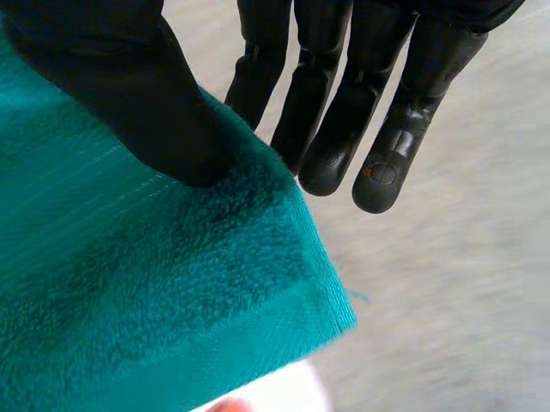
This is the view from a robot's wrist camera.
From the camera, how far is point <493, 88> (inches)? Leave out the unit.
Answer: 19.1
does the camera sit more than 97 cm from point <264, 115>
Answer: No.
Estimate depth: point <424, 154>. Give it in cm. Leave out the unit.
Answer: 52.4
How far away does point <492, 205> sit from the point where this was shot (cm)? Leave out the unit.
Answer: 50.0
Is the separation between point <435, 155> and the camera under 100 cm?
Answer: Yes.
